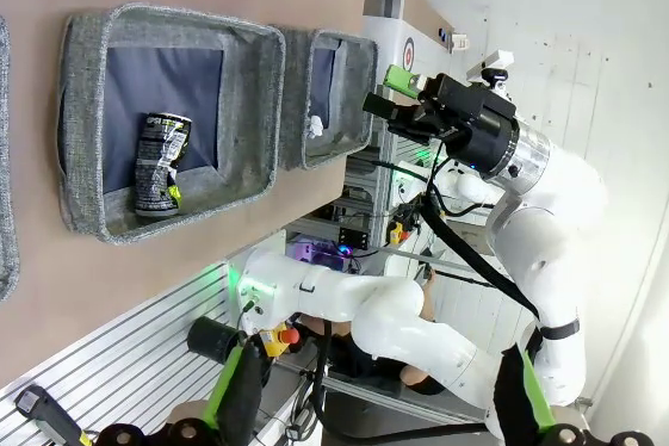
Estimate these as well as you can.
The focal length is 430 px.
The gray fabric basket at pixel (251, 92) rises 7.9 cm from the work surface.
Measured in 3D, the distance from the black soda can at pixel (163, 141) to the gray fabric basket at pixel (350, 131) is 52.1 cm.
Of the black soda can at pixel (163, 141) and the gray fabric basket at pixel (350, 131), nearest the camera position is the black soda can.
